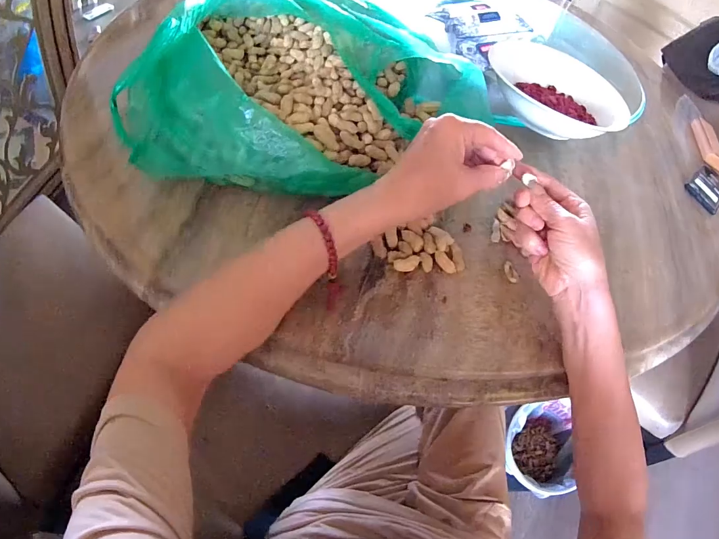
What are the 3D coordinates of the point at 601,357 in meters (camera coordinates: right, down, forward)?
(0.192, 0.074, 0.278)

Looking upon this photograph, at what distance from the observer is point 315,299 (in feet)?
1.121

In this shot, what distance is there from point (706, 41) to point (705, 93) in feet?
0.842

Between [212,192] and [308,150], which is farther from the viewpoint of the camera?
[212,192]

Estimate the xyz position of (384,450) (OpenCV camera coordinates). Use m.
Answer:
(0.025, 0.247, 0.516)

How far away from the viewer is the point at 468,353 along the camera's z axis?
323 mm

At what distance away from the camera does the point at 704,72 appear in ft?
2.697

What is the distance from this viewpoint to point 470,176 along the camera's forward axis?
12.01 inches

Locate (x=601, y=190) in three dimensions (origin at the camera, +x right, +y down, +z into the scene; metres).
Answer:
(0.314, -0.106, 0.454)

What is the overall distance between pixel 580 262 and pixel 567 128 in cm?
22.5

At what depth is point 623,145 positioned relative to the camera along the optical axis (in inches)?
20.71

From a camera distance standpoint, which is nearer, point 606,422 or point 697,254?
point 606,422

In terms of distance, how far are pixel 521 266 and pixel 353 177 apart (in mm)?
183

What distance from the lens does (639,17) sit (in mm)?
1452

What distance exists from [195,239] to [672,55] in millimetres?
1550

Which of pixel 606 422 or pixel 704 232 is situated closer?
pixel 606 422

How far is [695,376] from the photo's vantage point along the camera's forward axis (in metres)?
0.625

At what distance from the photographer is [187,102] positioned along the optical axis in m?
0.333

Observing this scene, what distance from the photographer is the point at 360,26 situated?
373 mm

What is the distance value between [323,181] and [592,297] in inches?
9.87

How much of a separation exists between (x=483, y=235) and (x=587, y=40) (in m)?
0.692
